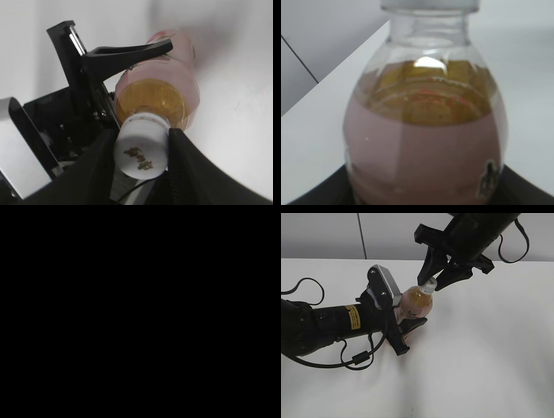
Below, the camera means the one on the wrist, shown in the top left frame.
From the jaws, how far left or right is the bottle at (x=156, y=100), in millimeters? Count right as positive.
10
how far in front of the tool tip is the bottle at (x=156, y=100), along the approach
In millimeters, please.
35
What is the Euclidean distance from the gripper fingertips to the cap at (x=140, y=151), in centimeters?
0.5
